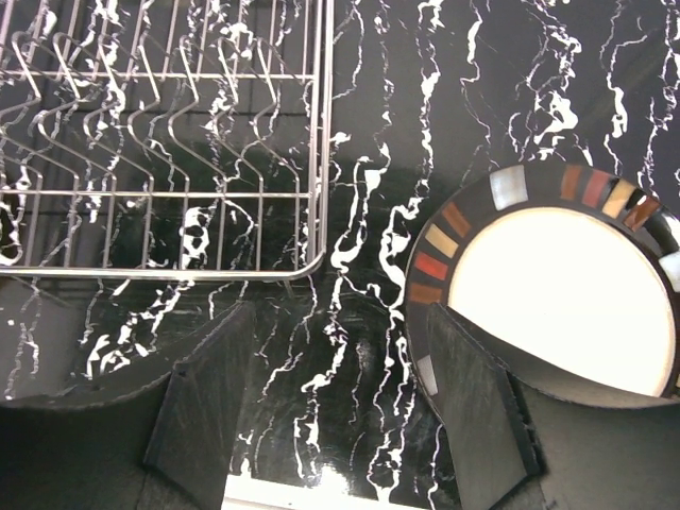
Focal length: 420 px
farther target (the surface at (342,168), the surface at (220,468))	surface at (342,168)
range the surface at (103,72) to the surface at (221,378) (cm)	39.4
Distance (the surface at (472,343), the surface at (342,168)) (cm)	28.5
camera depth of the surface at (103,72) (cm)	38.6
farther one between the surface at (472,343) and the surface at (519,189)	surface at (519,189)
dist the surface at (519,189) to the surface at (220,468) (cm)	26.8
